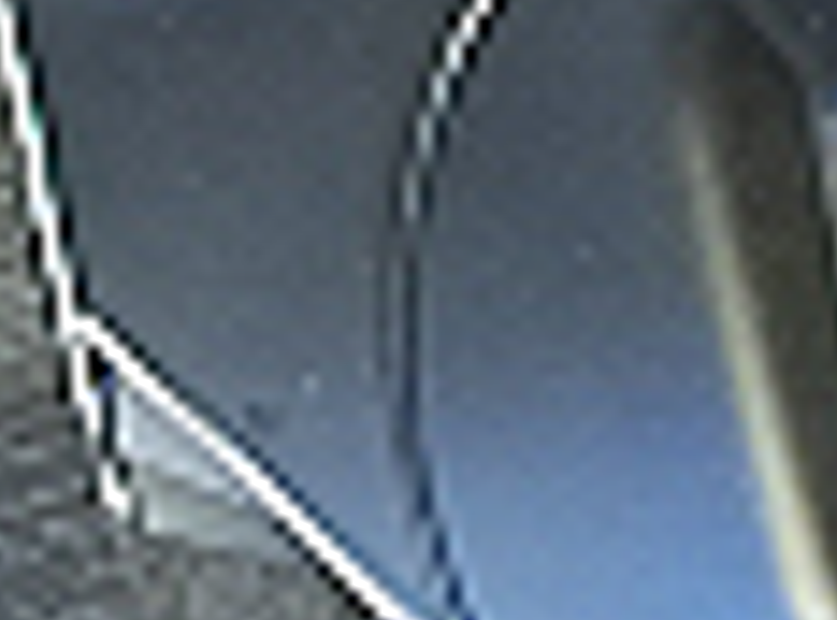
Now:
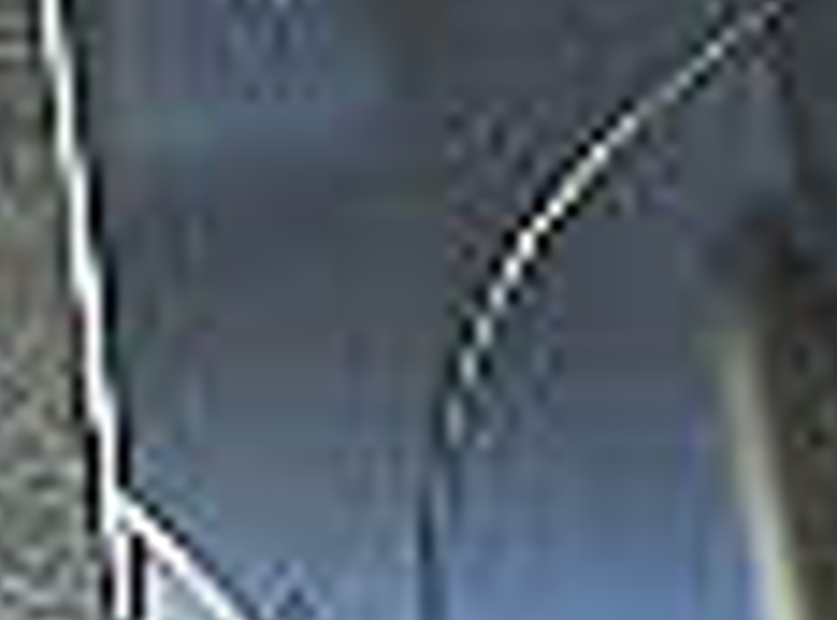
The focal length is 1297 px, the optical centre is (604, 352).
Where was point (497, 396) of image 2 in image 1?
[451, 186]
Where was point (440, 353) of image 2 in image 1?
[386, 152]
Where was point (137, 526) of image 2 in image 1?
[96, 341]
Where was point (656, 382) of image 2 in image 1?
[612, 170]
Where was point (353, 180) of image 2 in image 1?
out of view
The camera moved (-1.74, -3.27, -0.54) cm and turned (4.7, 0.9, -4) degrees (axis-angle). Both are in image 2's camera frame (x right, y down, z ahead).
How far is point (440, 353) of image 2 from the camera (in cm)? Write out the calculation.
Match in image 1: (386, 152)
Lens distortion: small
Corrected for the turn = (386, 152) rotated by (-4.7, -0.9, 4) degrees = (378, 244)
Parallax in y = 244 - 353 = -109 px
Pixels from centre = 244 - 352 = -108 px
Depth = (focal length * move down - pixels from centre * move ahead) / parallax = (1297 * (-3.27) - (-108) * (-0.54)) / (-109) = (-4241.19 - 58.32) / (-109) = -4299.51 / (-109) = 39.4 cm
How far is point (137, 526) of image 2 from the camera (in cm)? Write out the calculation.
Match in image 1: (96, 341)
Lens distortion: small
Corrected for the turn = (96, 341) rotated by (-4.7, -0.9, 4) degrees = (70, 411)
Parallax in y = 411 - 526 = -115 px
Pixels from centre = 411 - 352 = 59 px
Depth = (focal length * move down - pixels from centre * move ahead) / parallax = (1297 * (-3.27) - 59 * (-0.54)) / (-115) = (-4241.19 - (-31.86)) / (-115) = -4209.33 / (-115) = 36.6 cm
